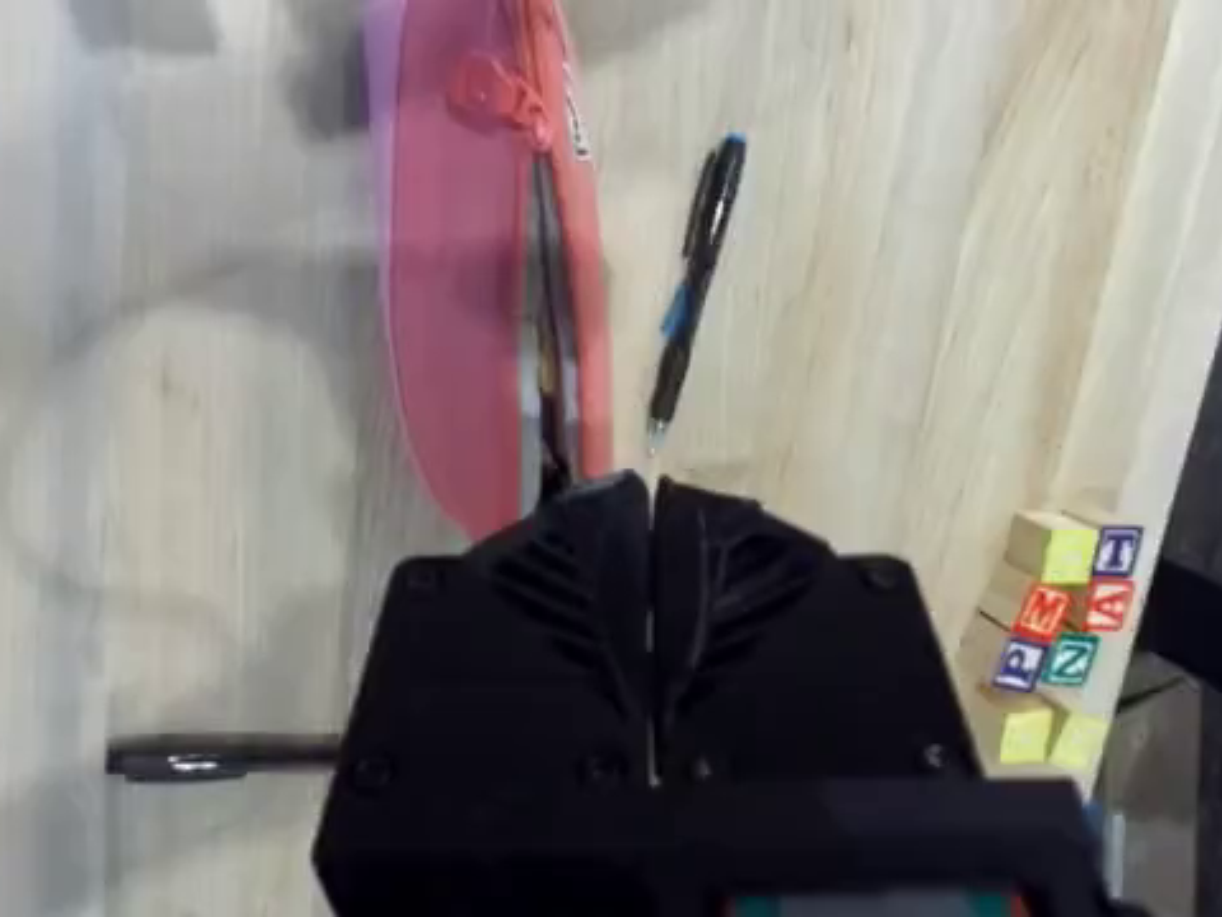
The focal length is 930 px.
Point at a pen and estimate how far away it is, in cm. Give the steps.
Position in the image: (726, 161)
Opposite edges: (647, 439), (732, 135)
Size in pixels = sqrt((732 - 647)^2 + (439 - 135)^2) = 316 px
True size: about 13.9 cm
Distance = focal length * true size / size in pixels = 930 * 13.9 / 316 = 40.9 cm
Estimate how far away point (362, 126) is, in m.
0.37
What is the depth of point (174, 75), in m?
0.34
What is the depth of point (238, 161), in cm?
35.8
